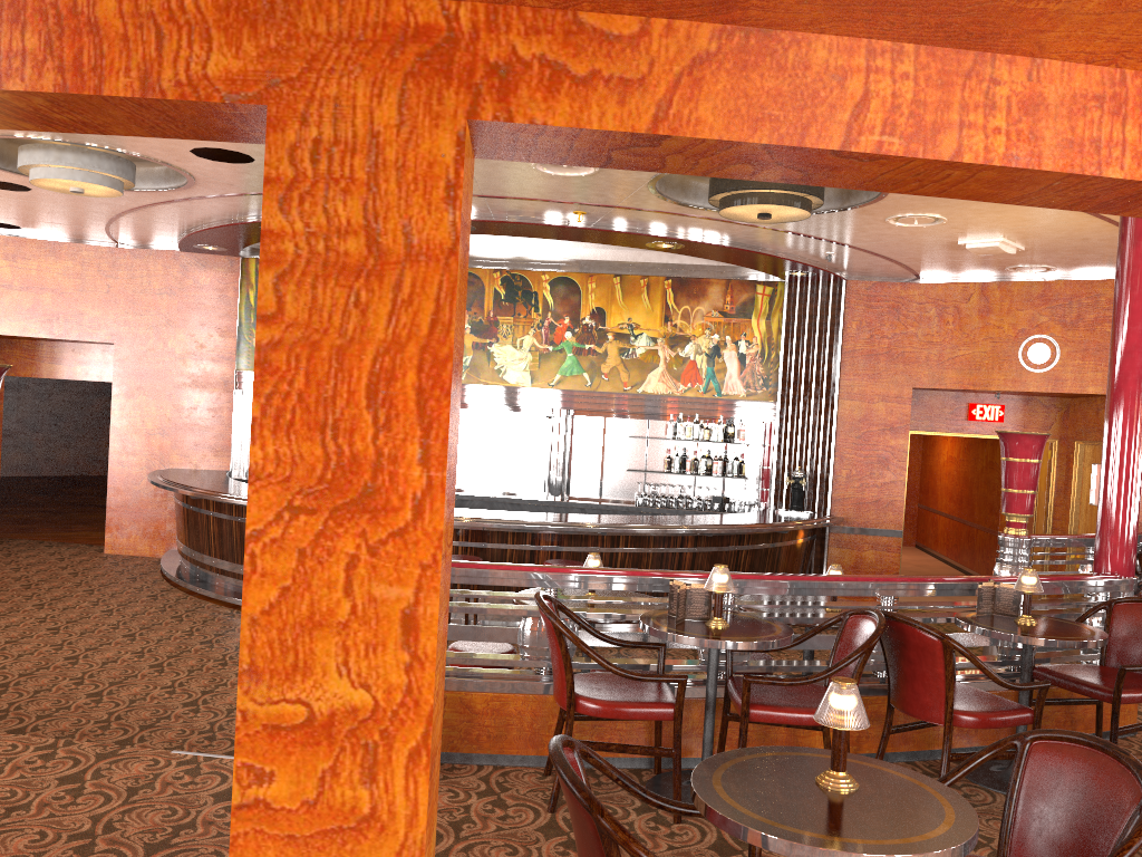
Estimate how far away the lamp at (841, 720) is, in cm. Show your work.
Opposite edges: (839, 676), (844, 795)
Real span ≈ 28.2 cm
Apparent span = √((844 - 839)² + (795 - 676)²) = 119 px
Focal length ≈ 990 px
Depth = focal length · real span / apparent span = 990 · 28.2 / 119 = 234.6 cm
